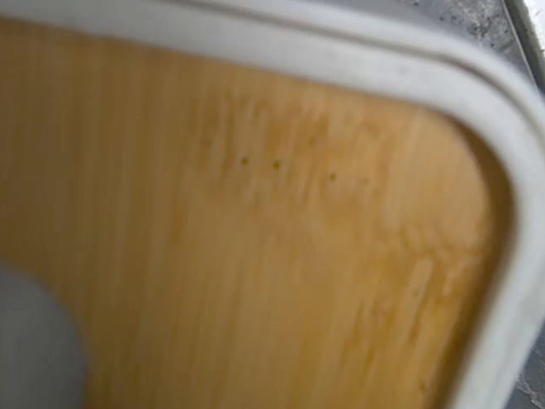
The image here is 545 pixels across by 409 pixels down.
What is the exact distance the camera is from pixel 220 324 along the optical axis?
62 mm

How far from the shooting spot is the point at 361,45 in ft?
0.166

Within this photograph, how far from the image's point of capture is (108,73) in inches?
2.00

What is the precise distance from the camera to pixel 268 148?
0.054m

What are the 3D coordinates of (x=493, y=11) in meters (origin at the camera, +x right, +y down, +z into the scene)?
(0.064, -0.053, 0.165)

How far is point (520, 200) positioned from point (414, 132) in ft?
0.041

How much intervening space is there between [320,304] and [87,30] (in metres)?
0.035

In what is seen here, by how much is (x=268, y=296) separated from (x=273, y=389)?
0.038 ft

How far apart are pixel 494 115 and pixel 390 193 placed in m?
0.012

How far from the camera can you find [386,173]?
0.055 meters

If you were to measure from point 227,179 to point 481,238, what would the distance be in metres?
0.026

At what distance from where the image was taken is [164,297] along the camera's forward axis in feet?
0.199

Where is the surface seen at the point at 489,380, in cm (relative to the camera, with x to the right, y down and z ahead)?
(2.3, 1.8, 6.3)

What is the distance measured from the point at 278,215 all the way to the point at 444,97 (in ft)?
0.062

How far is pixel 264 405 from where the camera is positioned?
66 millimetres

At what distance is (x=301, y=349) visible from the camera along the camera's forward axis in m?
0.063

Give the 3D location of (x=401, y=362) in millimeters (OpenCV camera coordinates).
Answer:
(14, 16, 63)

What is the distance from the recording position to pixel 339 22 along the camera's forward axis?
0.164 feet
